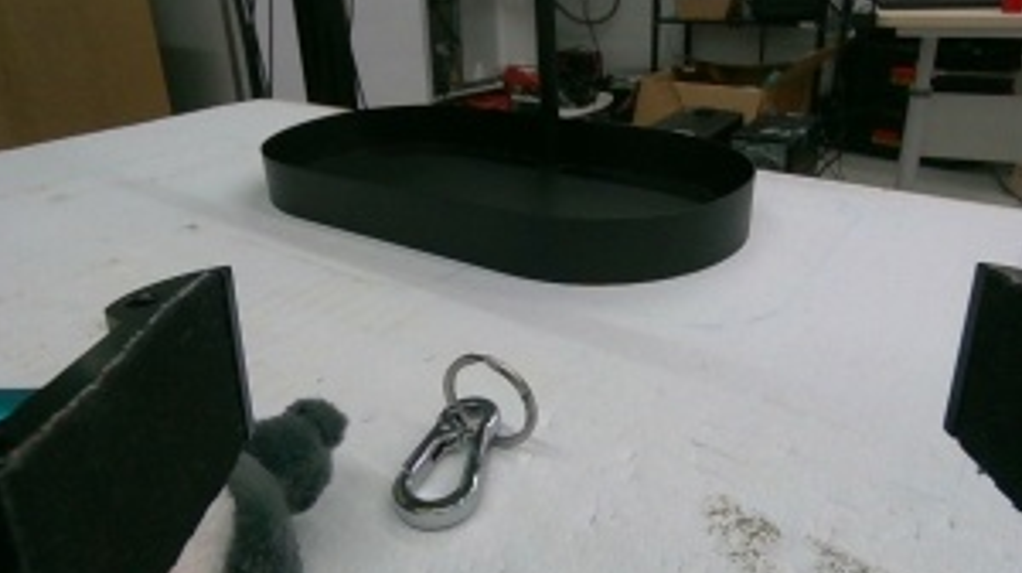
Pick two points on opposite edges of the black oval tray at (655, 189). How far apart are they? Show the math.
Actual span: about 24.9 cm
Opposite edges: (268, 163), (748, 223)
Apparent span = sqrt((748 - 268)^2 + (223 - 163)^2) = 484 px
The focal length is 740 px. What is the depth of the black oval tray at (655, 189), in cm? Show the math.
Depth = focal length * actual span / apparent span = 740 * 24.9 / 484 = 38.1 cm
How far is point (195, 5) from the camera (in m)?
2.205
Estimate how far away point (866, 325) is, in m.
0.270
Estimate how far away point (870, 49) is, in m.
2.649
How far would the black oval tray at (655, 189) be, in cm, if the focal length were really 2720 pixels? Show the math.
Depth = focal length * actual span / apparent span = 2720 * 24.9 / 484 = 139.9 cm
